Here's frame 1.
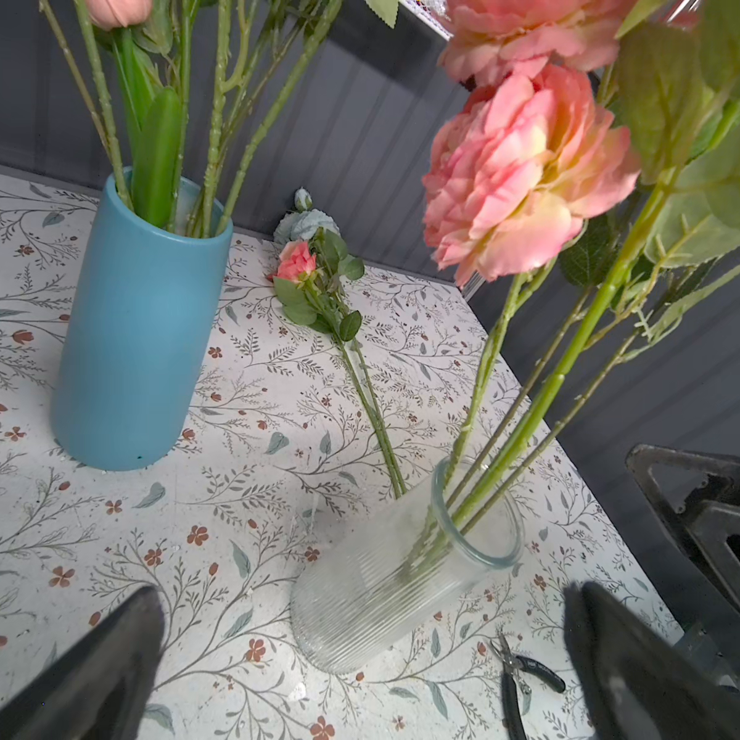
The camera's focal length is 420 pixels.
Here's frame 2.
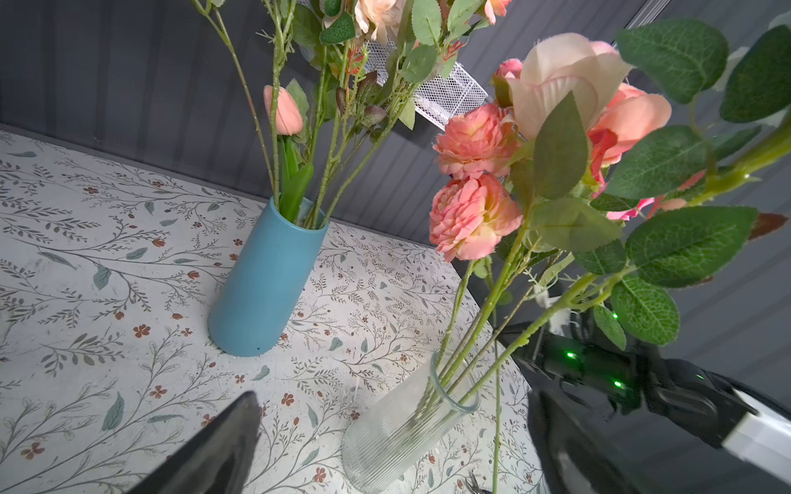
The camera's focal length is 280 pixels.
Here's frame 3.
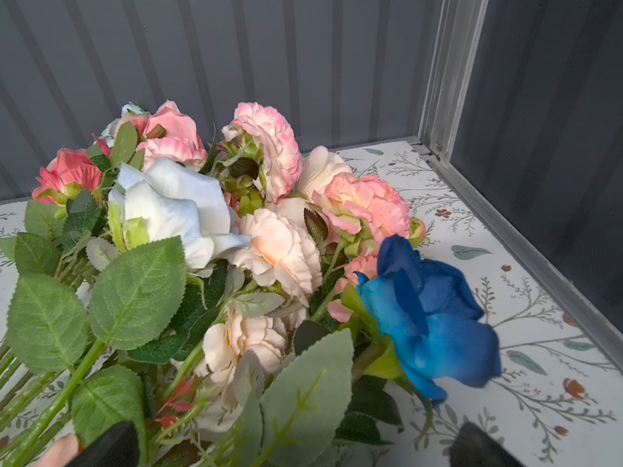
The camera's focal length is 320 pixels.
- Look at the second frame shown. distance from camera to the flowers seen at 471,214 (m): 0.213
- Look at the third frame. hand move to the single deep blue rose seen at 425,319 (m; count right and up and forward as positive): +0.054, +0.008, +0.043
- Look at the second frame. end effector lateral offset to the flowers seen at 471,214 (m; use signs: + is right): +0.060
